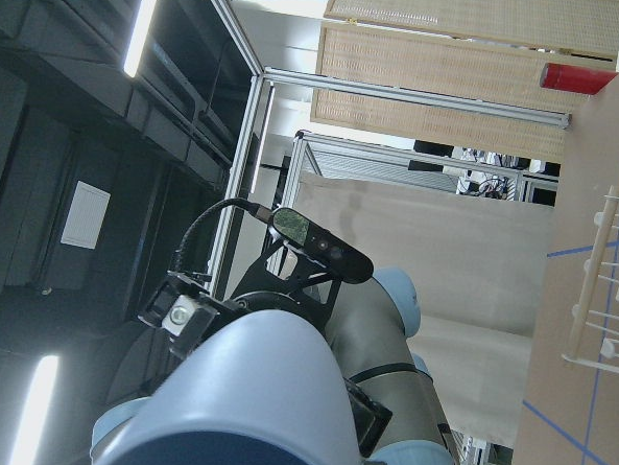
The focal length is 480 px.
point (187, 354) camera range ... 26 cm
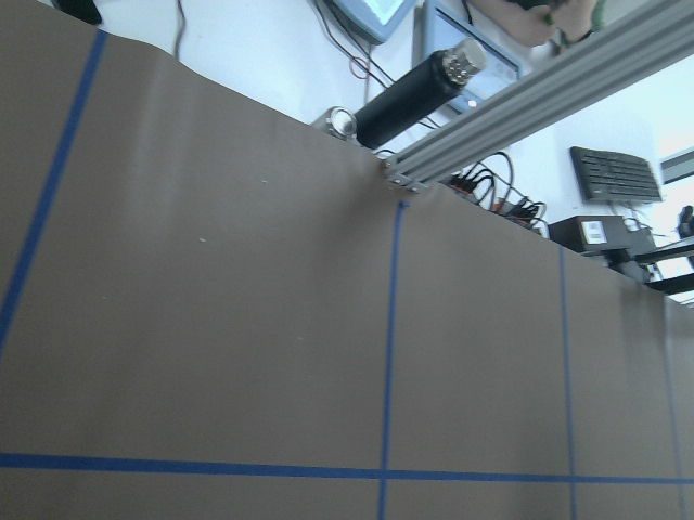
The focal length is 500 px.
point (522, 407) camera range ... 72 cm
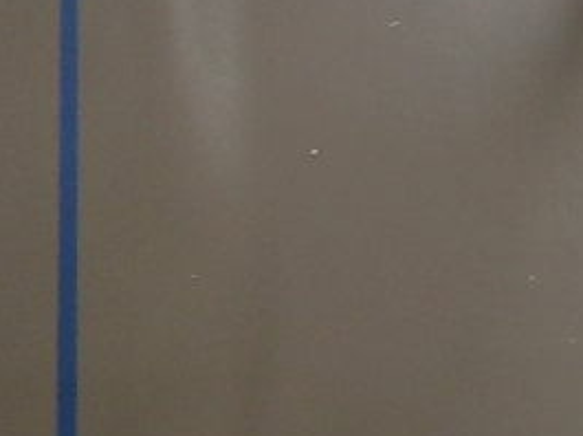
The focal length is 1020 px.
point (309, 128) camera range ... 60 cm
